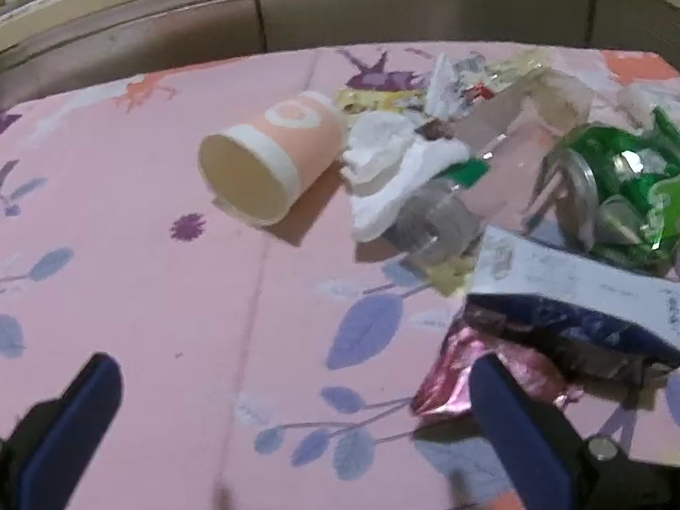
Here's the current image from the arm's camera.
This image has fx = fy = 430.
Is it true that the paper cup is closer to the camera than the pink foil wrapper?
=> No.
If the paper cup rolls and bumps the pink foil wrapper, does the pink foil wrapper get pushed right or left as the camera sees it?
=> Right.
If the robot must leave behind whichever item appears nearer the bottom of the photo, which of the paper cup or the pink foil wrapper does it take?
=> The paper cup.
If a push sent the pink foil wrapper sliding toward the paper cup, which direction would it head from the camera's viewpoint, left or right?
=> Left.
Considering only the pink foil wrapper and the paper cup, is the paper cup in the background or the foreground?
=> The background.
